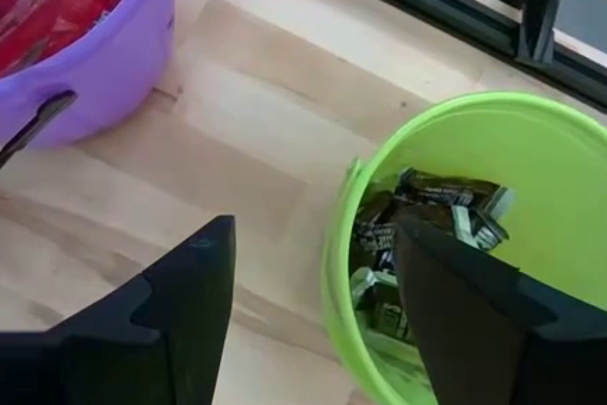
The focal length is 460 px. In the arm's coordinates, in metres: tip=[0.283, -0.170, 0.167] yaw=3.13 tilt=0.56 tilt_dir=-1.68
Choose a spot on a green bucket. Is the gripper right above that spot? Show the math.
Green bucket: pixel (537, 215)
Spot straight below the gripper: (281, 247)
Error right in the picture ≈ 0.141 m
Error up in the picture ≈ 0.018 m
Picture right, in the arm's axes = (cos(yaw), sin(yaw)) = (cos(3.13), sin(3.13)) = (-1.000, 0.012)
Picture up, in the arm's axes = (-sin(yaw), cos(yaw)) = (-0.012, -1.000)
Move = error right × picture right + error up × picture up = 0.141 × (-1.000, 0.012) + 0.018 × (-0.012, -1.000) = (-0.141, -0.016) m
New position = tip + move = (0.283, -0.170) + (-0.141, -0.016) = (0.142, -0.186) m
Distance to move = √((-0.141)² + (-0.016)²) = 0.142 m
Lined up (within 0.02 m)? 0.142 ≥ 0.02, so no
